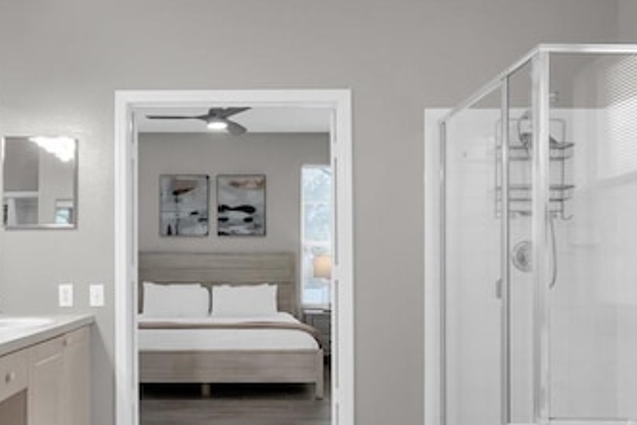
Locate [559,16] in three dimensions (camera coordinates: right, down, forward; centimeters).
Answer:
(129, -105, 380)

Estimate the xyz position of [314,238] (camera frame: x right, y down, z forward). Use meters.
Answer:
(-0.07, 0.31, 7.20)

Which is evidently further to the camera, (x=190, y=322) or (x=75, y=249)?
(x=190, y=322)

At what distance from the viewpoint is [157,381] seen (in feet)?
15.9

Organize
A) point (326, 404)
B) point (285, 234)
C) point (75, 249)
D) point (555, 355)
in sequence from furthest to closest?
point (285, 234) > point (326, 404) > point (75, 249) > point (555, 355)

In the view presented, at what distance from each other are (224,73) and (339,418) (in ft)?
6.55

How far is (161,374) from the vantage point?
15.9ft

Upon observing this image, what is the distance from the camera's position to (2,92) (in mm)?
3345

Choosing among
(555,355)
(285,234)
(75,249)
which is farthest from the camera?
(285,234)

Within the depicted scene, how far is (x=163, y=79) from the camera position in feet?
11.3

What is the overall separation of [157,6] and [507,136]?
1.97m

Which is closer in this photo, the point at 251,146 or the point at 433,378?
the point at 433,378

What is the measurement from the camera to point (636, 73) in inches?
100

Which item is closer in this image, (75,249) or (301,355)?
(75,249)

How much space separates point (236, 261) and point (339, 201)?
3.51m

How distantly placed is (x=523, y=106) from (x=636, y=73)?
0.38 m

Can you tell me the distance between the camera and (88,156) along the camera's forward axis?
3.38 meters

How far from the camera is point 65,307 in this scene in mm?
3283

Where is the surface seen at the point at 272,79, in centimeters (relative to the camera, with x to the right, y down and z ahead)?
(-27, -72, 354)

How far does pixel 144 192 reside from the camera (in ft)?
22.7

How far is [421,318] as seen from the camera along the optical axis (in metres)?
3.53

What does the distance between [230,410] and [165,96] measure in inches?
92.8

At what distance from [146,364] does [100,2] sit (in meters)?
2.73
